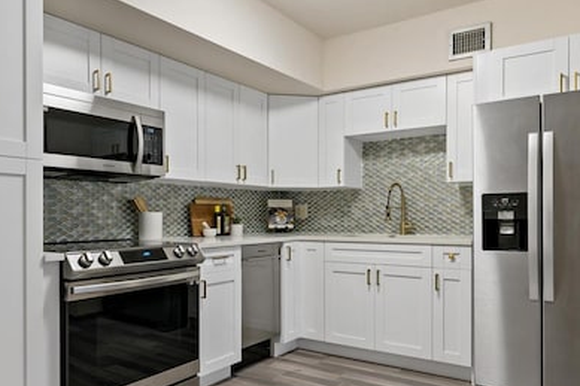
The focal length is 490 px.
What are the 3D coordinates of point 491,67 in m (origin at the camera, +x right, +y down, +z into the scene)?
(1.29, -0.80, 3.19)

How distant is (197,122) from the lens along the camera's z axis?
11.6ft

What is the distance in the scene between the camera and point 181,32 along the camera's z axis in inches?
113

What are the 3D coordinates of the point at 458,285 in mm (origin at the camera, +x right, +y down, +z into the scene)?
(1135, 627, 3268)

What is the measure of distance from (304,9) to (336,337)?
2509 mm

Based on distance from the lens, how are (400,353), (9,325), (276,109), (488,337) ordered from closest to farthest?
(9,325) < (488,337) < (400,353) < (276,109)

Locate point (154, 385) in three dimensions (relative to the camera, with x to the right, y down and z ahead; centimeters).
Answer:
(-74, 105, 258)

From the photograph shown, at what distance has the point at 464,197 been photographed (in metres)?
3.89

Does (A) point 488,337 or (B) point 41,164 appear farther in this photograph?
(A) point 488,337

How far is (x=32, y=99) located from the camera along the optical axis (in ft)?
6.96

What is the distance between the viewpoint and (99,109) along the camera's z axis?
8.65 ft

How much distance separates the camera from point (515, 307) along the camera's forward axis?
9.30 feet

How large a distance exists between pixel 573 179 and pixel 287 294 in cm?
213

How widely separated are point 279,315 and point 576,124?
7.76ft

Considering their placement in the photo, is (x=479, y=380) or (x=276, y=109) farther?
(x=276, y=109)

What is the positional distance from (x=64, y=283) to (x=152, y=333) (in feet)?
2.04

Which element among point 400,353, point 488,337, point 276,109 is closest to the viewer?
point 488,337

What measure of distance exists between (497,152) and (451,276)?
895mm

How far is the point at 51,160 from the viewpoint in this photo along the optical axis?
240 centimetres

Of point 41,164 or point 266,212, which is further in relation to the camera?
point 266,212

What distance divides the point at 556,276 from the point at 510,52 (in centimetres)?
142

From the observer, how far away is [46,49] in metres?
2.58

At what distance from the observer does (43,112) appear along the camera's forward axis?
235 cm
